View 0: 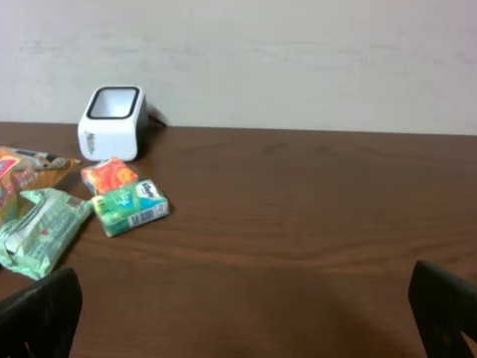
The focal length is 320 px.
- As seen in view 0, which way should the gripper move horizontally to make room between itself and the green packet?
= right
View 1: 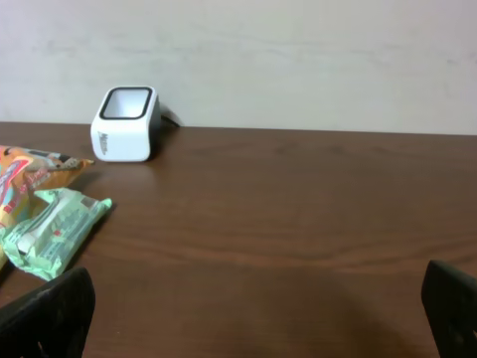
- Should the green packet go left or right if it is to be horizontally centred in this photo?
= right
